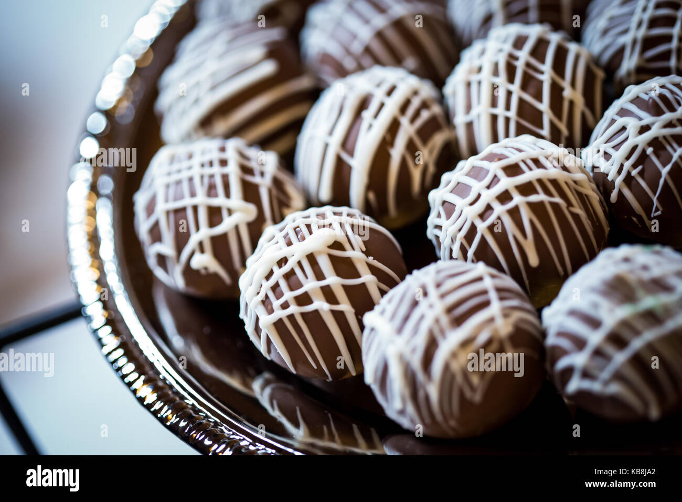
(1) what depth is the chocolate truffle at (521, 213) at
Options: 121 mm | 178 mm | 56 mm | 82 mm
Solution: 178 mm
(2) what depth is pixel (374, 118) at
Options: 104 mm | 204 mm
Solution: 204 mm
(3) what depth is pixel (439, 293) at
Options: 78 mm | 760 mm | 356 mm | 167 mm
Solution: 167 mm
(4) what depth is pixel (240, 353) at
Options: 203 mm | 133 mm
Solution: 203 mm
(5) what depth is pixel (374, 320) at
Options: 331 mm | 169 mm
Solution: 169 mm
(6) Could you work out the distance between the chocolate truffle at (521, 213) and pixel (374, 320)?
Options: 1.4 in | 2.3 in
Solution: 1.4 in
